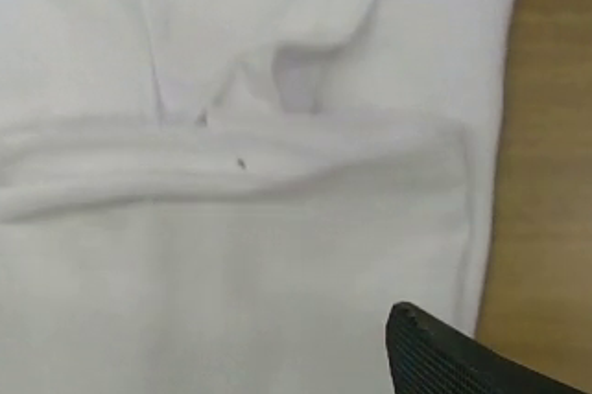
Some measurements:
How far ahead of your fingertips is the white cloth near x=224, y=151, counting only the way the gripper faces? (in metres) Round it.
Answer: 0.12 metres.
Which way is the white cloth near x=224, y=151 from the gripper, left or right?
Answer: Right.
